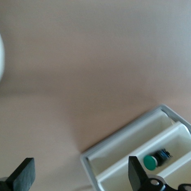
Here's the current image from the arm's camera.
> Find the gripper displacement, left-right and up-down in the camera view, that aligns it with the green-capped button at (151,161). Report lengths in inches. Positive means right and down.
[6.3, 4.6]
